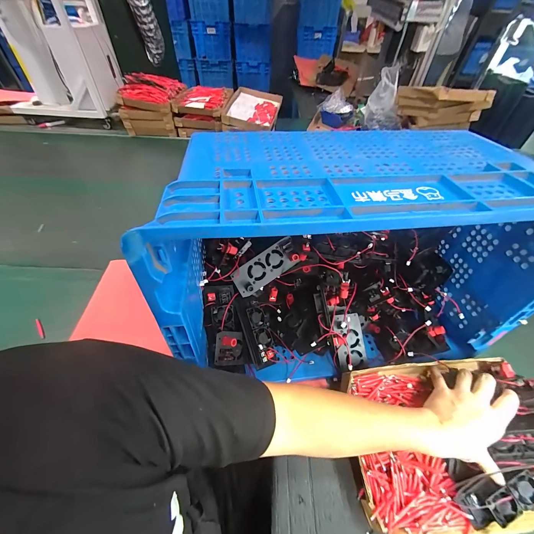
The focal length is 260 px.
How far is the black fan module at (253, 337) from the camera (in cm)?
49.3
